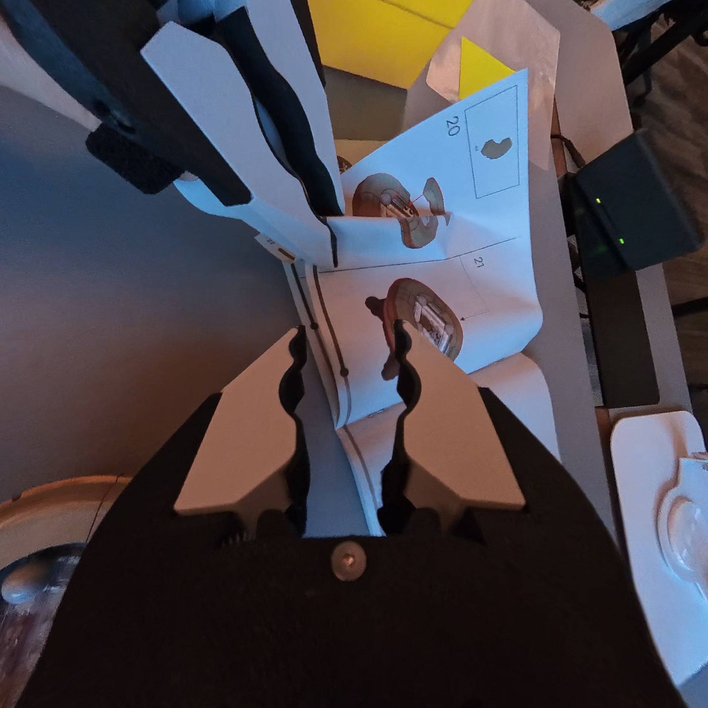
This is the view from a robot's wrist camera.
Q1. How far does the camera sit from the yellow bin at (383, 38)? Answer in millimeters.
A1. 207 millimeters

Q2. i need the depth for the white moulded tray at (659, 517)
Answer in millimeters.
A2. 279 millimeters

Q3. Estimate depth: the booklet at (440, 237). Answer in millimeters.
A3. 207 millimeters

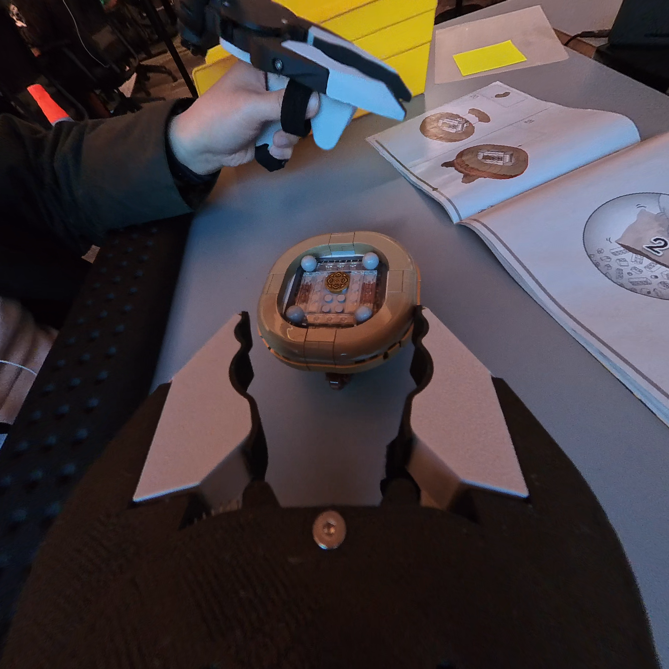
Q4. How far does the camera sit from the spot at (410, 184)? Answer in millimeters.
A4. 282 millimeters

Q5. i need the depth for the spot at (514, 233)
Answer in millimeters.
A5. 209 millimeters

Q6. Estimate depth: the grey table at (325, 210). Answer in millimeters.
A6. 289 millimeters

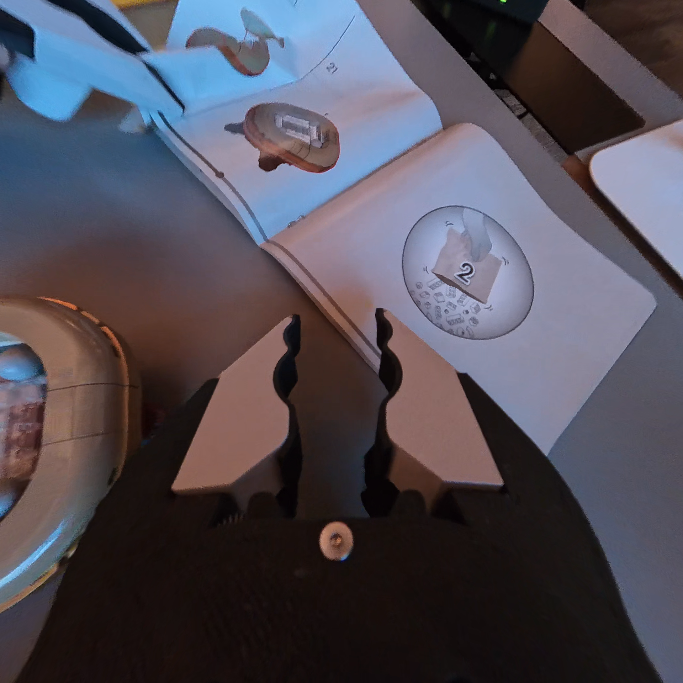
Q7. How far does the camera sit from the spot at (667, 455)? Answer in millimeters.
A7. 157 millimeters

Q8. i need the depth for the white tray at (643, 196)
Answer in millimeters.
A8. 216 millimeters

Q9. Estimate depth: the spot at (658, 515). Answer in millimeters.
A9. 146 millimeters

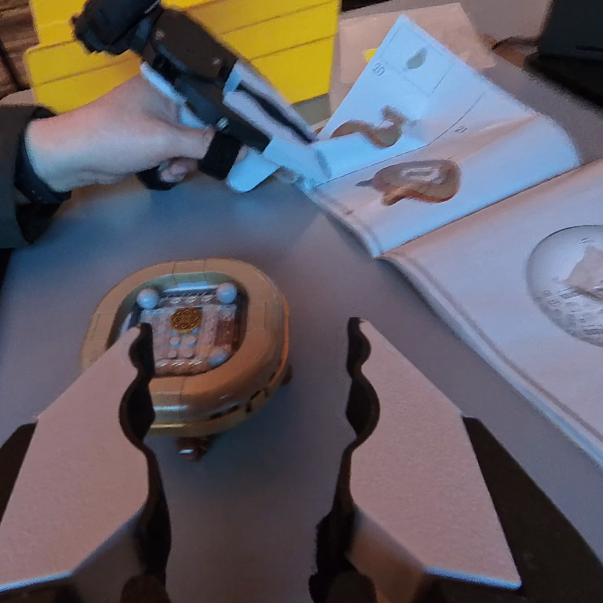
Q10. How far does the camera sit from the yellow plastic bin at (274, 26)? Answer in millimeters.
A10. 411 millimeters

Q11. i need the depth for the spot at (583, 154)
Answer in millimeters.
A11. 359 millimeters

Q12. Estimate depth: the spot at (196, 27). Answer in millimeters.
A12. 318 millimeters

